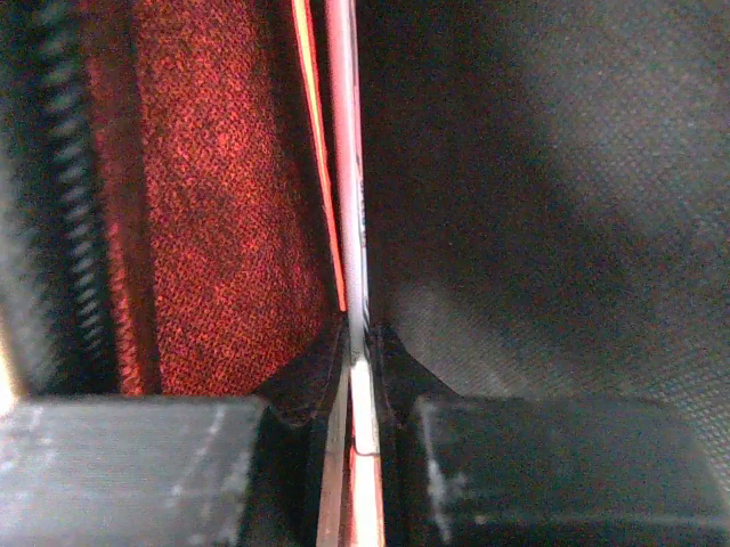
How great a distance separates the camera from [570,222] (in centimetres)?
11.0

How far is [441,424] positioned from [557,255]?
0.292ft

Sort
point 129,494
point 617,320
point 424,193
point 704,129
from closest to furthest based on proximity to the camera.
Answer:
1. point 129,494
2. point 704,129
3. point 617,320
4. point 424,193

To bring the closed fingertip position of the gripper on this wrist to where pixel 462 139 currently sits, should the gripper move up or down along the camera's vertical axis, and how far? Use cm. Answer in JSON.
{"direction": "up", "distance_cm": 5.8}

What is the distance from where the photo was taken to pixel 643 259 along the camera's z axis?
0.097m

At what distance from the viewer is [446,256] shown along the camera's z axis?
15.6 centimetres

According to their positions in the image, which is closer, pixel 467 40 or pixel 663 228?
pixel 663 228

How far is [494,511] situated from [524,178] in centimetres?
10.0

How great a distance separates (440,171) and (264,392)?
0.094 meters

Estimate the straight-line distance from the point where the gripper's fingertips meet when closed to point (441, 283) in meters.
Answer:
0.036

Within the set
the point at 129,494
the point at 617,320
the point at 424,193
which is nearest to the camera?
the point at 129,494

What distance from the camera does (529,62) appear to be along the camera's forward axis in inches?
4.23

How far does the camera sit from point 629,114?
0.091 metres

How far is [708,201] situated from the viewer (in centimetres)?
8.3

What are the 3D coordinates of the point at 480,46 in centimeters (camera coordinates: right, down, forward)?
(3.0, -6.1, 11.8)

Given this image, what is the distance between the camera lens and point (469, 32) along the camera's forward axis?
120 mm

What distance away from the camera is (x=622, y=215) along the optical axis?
3.88 inches

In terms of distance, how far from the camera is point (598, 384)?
0.117 meters

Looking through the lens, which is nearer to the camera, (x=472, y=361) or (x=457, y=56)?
(x=457, y=56)

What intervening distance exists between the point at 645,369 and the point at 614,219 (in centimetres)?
3.6

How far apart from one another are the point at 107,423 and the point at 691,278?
103 mm

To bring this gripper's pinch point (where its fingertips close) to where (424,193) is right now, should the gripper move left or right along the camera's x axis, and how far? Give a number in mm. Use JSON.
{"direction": "right", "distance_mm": 23}

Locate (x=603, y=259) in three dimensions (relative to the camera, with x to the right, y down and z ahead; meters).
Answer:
(0.056, -0.003, 0.105)

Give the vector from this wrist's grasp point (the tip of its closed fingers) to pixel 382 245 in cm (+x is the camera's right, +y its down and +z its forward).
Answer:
(0.9, -2.9, 3.0)

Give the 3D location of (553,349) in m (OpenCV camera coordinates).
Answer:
(0.053, 0.022, 0.127)

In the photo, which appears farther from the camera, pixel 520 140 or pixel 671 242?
pixel 520 140

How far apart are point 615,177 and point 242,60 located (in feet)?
0.316
